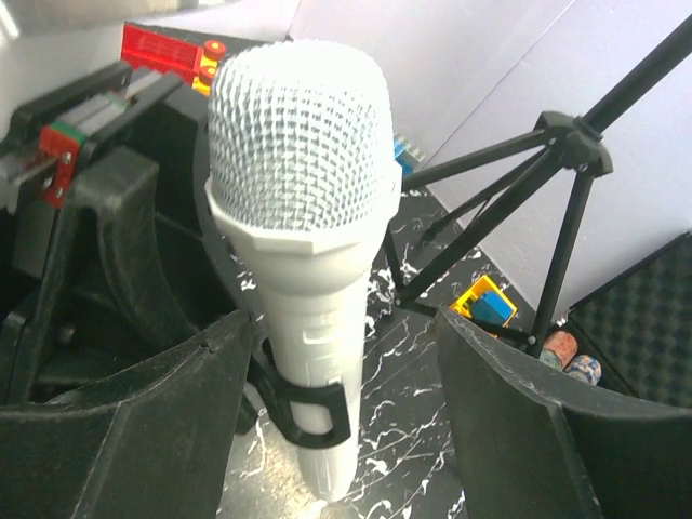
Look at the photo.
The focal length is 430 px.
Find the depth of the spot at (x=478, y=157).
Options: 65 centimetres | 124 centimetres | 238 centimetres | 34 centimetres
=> 34 centimetres
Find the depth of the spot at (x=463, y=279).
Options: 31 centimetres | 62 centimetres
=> 62 centimetres
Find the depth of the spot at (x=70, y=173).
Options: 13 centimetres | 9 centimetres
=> 9 centimetres
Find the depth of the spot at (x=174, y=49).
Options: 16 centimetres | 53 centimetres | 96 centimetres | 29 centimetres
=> 53 centimetres
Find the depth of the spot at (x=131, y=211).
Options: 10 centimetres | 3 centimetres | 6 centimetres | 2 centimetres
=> 10 centimetres
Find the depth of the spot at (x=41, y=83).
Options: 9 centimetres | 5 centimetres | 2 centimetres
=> 9 centimetres
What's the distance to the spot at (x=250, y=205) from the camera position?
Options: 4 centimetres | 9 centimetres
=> 9 centimetres
